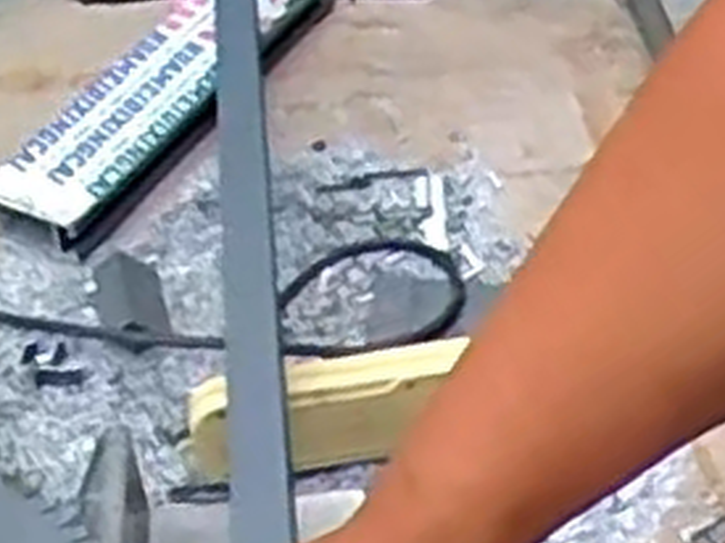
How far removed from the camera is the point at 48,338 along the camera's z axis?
2.921 feet

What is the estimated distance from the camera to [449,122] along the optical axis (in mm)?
1066

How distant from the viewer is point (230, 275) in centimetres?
90.8

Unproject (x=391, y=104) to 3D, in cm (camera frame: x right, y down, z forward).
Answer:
(2.2, -12.5, 109.1)

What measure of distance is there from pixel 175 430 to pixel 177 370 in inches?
1.71

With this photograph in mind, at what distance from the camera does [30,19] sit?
113.4cm

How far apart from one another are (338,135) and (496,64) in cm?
15.1

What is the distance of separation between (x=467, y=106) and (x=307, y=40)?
14.4 centimetres

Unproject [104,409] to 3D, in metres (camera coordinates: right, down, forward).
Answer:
(-0.149, 0.080, 0.869)

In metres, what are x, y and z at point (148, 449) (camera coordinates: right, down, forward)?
(-0.121, 0.101, 0.852)

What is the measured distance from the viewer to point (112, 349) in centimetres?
88.6

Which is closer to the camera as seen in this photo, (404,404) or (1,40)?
(404,404)

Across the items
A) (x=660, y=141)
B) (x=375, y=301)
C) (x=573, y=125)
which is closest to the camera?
(x=660, y=141)

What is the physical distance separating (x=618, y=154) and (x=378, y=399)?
0.374 metres

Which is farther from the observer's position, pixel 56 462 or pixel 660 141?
pixel 56 462

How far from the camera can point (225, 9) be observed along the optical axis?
3.670 ft

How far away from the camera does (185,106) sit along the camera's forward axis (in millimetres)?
1037

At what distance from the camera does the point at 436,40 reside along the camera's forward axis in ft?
3.822

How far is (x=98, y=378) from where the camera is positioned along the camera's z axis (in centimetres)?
87.9

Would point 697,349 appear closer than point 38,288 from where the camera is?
Yes

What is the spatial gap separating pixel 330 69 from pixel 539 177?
0.687 feet

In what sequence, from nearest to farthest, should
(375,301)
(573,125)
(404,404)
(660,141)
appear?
(660,141) < (404,404) < (375,301) < (573,125)

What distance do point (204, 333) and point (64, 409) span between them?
0.093m
